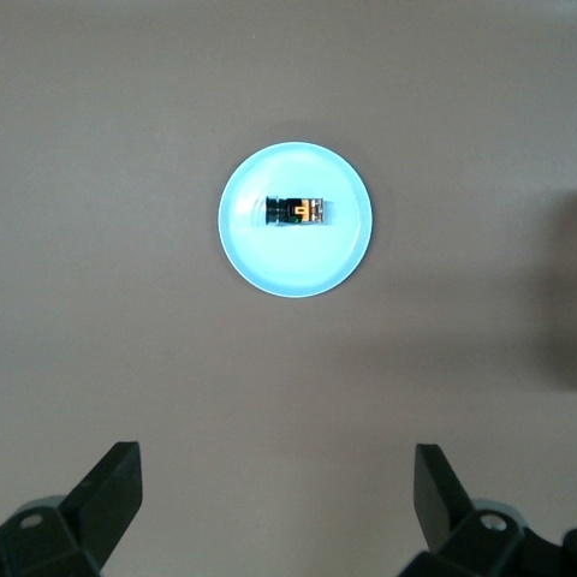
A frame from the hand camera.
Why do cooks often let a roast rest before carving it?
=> Resting helps the meat hold on to its juices when it is cut.
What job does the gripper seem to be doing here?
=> Possibly picking or placing a small object
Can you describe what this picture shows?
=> A small black and orange cylindrical object lies on a light blue plate on a plain grey surface, with two dark gripper fingers at the bottom corners.
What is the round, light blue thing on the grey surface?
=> It looks like a shallow plate or dish.
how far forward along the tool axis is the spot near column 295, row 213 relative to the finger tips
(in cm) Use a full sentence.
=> Looking down the gripper's axis, the fingertips are behind the spot near column 295, row 213 by 39.3 centimetres.
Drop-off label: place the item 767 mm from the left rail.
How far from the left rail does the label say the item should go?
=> The label says 767 mm from the left rail.
